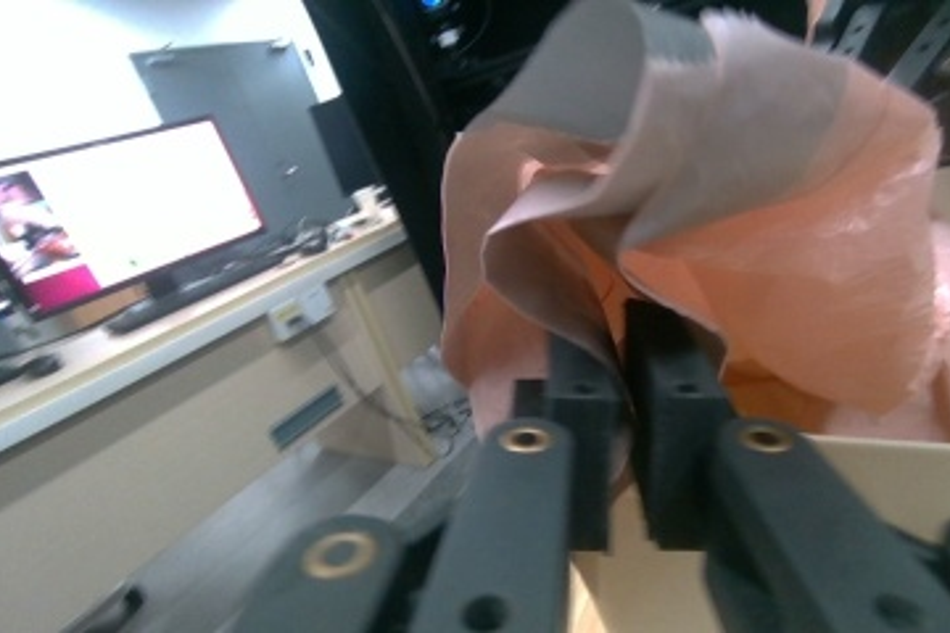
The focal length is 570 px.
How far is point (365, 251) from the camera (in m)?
1.603
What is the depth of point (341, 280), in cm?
154.5
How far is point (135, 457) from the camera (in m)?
1.161
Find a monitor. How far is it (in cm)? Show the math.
Location: (112, 207)
Edge pixels: (105, 138), (137, 280)
Apparent span = √((137 - 105)² + (280 - 138)²) = 146 px
Actual span ≈ 35.4 cm
Distance from the camera = focal length × actual span / apparent span = 570 × 35.4 / 146 = 138.2 cm
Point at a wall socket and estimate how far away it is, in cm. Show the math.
Location: (304, 309)
Edge pixels: (273, 328), (328, 298)
Apparent span = √((328 - 273)² + (328 - 298)²) = 63 px
Actual span ≈ 15.8 cm
Distance from the camera = focal length × actual span / apparent span = 570 × 15.8 / 63 = 143.0 cm
